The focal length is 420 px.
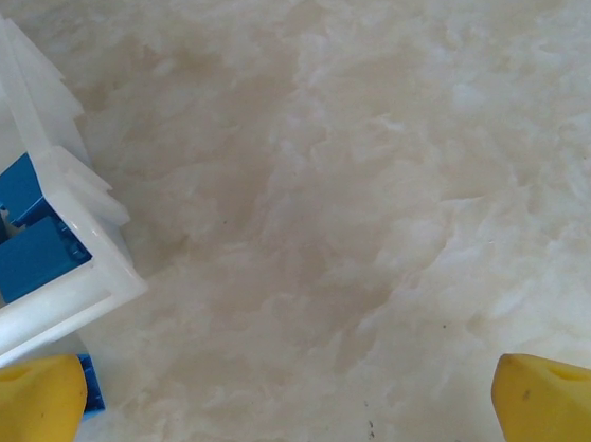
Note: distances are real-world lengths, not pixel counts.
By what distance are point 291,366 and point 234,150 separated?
13.3cm

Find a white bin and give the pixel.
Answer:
(77, 185)

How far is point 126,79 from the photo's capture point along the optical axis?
28.9cm

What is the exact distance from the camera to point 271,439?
20.6 centimetres

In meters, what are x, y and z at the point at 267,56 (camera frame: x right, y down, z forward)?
(-0.019, -0.112, 0.283)

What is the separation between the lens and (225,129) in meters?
0.27

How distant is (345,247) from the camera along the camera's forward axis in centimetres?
23.4

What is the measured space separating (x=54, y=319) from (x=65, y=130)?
4.87 inches

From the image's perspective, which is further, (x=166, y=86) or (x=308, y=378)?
(x=166, y=86)

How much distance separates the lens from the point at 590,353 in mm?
204

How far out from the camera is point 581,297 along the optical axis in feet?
0.70

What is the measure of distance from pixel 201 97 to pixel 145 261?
0.12m

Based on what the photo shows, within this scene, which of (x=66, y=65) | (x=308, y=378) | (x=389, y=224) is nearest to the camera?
(x=308, y=378)

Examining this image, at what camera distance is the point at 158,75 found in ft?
0.94

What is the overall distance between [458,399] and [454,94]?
0.576 feet

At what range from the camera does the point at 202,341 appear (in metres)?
0.23

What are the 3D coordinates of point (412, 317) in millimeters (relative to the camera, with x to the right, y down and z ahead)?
(61, 51, 218)

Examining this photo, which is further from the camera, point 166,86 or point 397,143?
point 166,86
